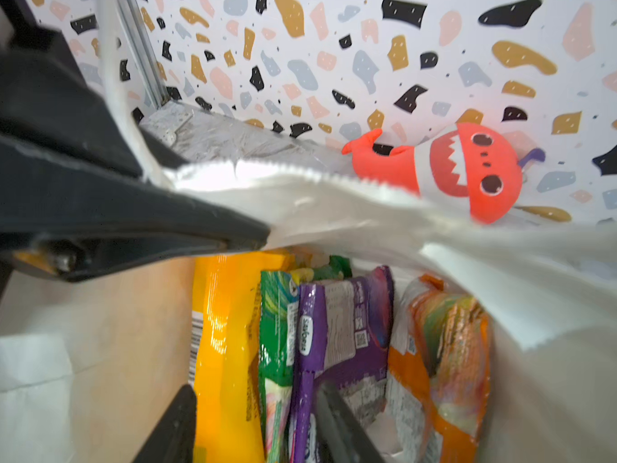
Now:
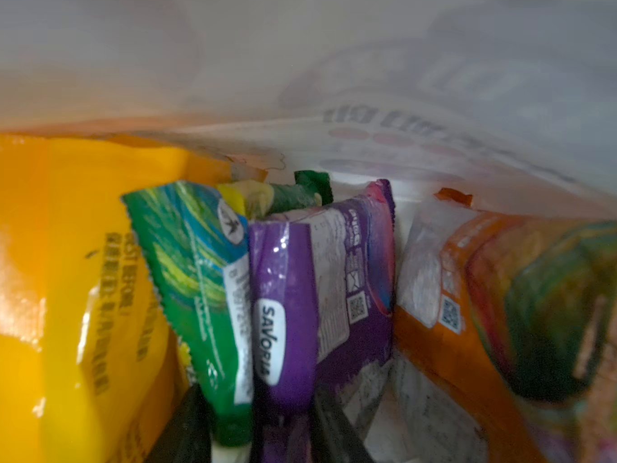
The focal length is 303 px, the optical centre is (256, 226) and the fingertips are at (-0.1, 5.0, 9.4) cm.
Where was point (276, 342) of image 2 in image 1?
[308, 335]
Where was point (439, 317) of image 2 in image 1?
[407, 348]
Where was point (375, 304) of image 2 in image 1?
[373, 340]
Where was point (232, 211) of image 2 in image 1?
[294, 283]
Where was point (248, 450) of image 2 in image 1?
[291, 389]
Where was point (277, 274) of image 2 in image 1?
[310, 305]
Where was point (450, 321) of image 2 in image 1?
[411, 349]
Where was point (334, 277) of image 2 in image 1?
[346, 318]
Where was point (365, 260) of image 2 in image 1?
[367, 312]
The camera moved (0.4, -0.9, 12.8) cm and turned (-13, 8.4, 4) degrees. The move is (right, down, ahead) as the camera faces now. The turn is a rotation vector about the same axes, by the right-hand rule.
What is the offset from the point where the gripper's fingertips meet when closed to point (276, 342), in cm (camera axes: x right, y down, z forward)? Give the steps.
Match in image 1: (308, 335)
Lens distortion: small, but non-square pixels can throw off triangulation
Depth by eye ≈ 8.1 cm
Right of the camera ≈ 0.5 cm
Down from the camera ≈ 2.9 cm
From the fingertips = (right, down, depth) − fingertips = (0.5, 2.9, 8.1) − (-0.1, 5.0, 9.4) = (0.6, -2.1, -1.3) cm
Would closing now pinch that exact spot? no
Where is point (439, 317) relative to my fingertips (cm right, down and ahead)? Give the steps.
Match in image 1: (407, 348)
Lens distortion: small
Without the rotation = (407, 348) rotated by (13, -8.4, -4) degrees = (353, 261)
Parallax in x = 353 − 439 = -86 px
Pixels from centre = 353 − 256 = 97 px
Depth = (focal length × move right − pixels from centre × move ahead) / parallax = (303 × 0.4 − 97 × 12.8) / (-86) = (121.2 − 1241.6) / (-86) = -1120.4 / (-86) = 13.0 cm
Right of the camera ≈ 7.8 cm
Down from the camera ≈ 3.7 cm
From the fingertips = (right, down, depth) − fingertips = (7.8, 3.7, 13.0) − (-0.1, 5.0, 9.4) = (7.9, -1.3, 3.6) cm
Would closing now pinch that exact spot? no
